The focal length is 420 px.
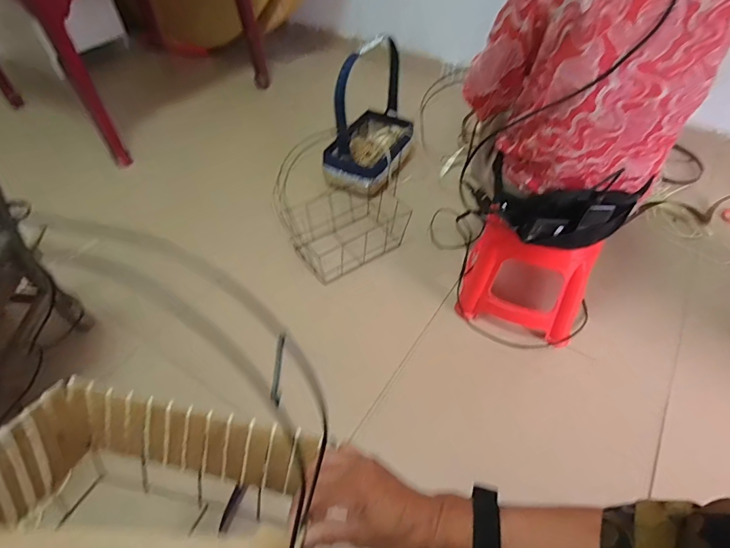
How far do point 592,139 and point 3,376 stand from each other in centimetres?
125.1

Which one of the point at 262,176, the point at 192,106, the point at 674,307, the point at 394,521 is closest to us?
the point at 394,521

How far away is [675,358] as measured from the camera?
1096mm

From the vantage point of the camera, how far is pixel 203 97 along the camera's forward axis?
7.214ft

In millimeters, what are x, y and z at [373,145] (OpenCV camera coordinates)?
(36, -474, 1535)

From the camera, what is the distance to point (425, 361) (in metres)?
1.049

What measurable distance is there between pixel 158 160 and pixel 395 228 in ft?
4.817

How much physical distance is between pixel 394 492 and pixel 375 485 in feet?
0.064

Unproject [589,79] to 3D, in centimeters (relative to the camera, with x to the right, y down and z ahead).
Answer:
(35.8, -31.0, 64.6)

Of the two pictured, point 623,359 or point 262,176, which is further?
point 262,176

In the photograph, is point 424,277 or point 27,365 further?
point 424,277

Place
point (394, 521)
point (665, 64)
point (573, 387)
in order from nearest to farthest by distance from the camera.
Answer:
point (394, 521)
point (665, 64)
point (573, 387)

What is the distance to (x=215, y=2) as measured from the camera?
2163 mm

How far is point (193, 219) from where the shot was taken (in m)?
2.305

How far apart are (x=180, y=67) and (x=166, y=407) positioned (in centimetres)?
224.0

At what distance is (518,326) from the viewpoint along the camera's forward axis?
3.783 feet

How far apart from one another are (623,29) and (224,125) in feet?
6.752

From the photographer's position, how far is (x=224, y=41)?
2.266 meters

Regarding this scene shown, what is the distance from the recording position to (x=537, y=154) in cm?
80.1

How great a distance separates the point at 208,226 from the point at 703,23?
2.217m

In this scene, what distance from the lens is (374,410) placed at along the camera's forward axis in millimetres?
930

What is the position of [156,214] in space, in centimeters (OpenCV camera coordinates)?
(-106.0, -30.2, 217.4)

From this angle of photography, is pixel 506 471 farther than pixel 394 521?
Yes
